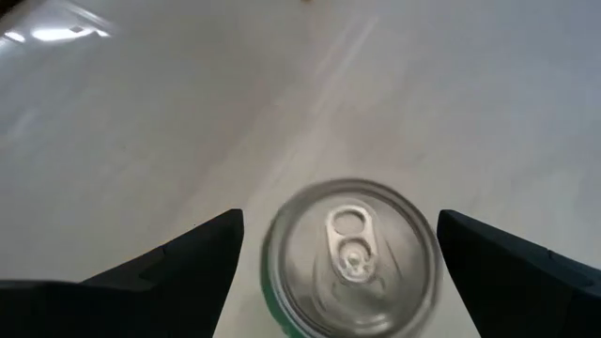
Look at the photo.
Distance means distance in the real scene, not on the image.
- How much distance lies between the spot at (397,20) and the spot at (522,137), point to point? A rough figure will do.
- About 6 inches, straight-line.
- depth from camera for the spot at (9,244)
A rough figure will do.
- It's roughly 9 inches from the lens.
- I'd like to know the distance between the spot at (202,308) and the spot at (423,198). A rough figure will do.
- Roughly 8 inches in a straight line.
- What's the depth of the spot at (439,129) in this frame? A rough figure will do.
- That's 10 inches.
